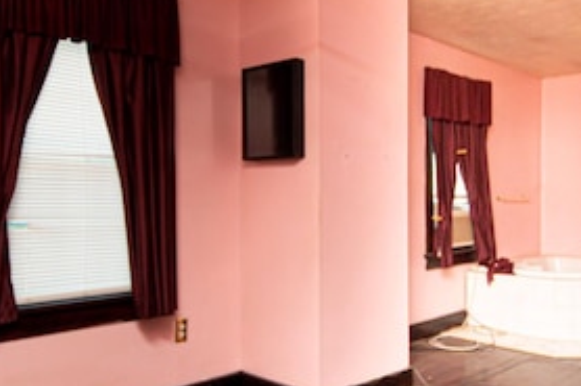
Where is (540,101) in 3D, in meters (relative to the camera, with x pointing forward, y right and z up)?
(6.69, 2.83, 1.06)

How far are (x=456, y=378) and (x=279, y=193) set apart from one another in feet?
5.89

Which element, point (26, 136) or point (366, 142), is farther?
point (366, 142)

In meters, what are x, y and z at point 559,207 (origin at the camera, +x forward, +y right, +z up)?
(6.59, 2.96, -0.14)

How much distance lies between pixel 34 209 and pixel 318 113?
1.48m

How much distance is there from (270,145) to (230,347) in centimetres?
125

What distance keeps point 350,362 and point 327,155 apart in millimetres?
1157

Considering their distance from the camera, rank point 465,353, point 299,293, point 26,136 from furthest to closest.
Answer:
point 465,353 → point 299,293 → point 26,136

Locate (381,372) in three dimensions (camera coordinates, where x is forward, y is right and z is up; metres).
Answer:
(3.59, 0.53, -1.04)

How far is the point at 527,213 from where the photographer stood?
6.49 m

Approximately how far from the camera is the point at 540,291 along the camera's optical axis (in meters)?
4.80

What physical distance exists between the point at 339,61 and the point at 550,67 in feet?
12.6

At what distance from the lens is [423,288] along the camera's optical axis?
507cm

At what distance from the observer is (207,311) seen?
3.49 meters

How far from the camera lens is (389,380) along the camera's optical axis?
363 centimetres

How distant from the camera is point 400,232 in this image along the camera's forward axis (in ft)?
12.1

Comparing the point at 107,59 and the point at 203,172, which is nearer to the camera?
the point at 107,59

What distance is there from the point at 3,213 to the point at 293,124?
1.46m

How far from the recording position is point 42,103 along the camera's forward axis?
2.81 metres

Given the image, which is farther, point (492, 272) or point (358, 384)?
point (492, 272)

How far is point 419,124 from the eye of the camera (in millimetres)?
5019

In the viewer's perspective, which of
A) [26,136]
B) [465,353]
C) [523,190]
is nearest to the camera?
[26,136]

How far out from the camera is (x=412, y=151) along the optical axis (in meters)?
4.98
